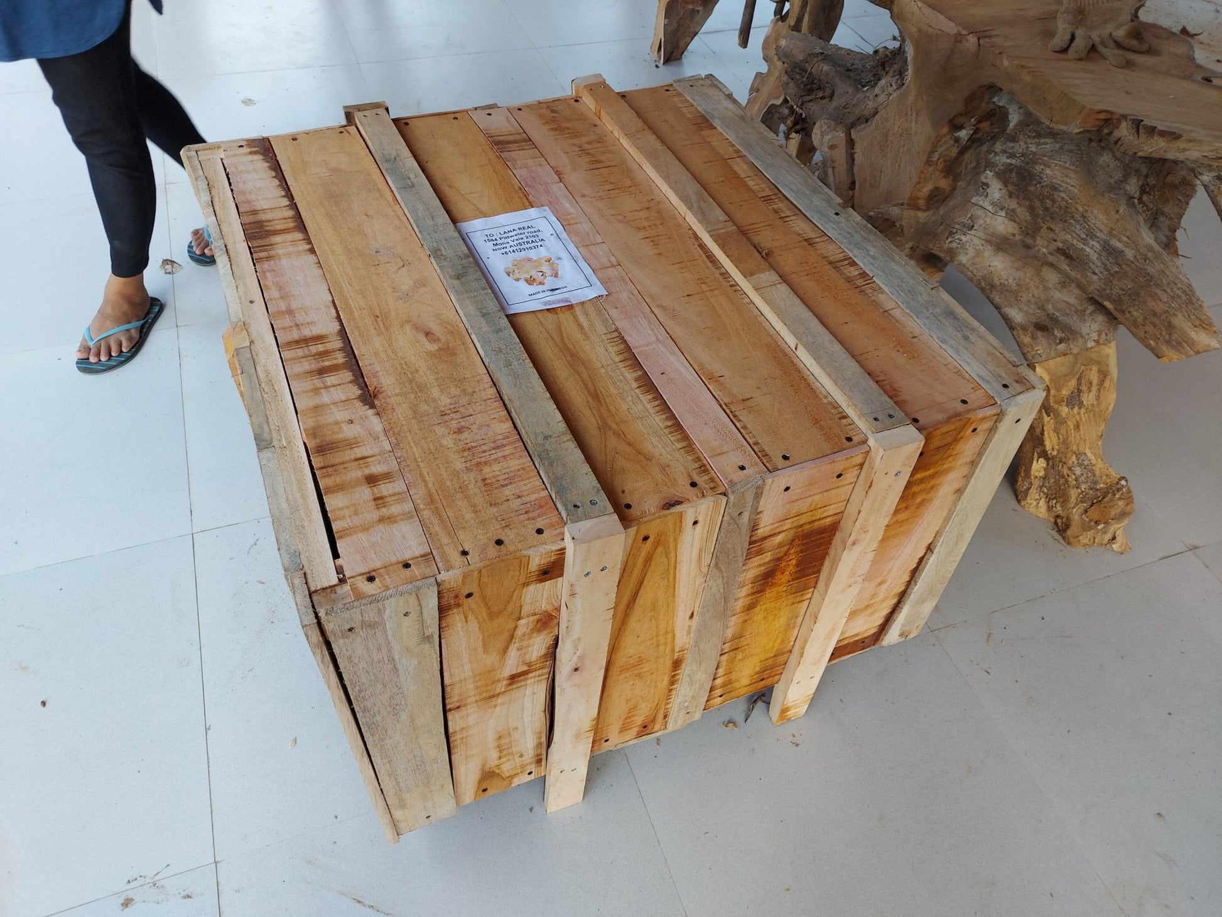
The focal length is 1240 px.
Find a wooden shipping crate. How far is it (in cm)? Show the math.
Pixel: (583, 433)
Edges: (235, 317), (956, 555)
Span in pixels = √((956 − 235)² + (555 − 317)²) = 759 px
True span ≈ 95.5 cm
Depth = focal length × true span ÷ span in pixels = 1240 × 95.5 ÷ 759 = 156.0 cm
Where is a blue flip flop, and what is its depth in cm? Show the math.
Pixel: (125, 355)
Edges: (82, 372), (164, 306)
Span in pixels = √((164 − 82)² + (372 − 306)²) = 105 px
True span ≈ 19.3 cm
Depth = focal length × true span ÷ span in pixels = 1240 × 19.3 ÷ 105 = 227.9 cm
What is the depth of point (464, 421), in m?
1.484
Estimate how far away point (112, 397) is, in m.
2.220
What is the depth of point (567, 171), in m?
1.849
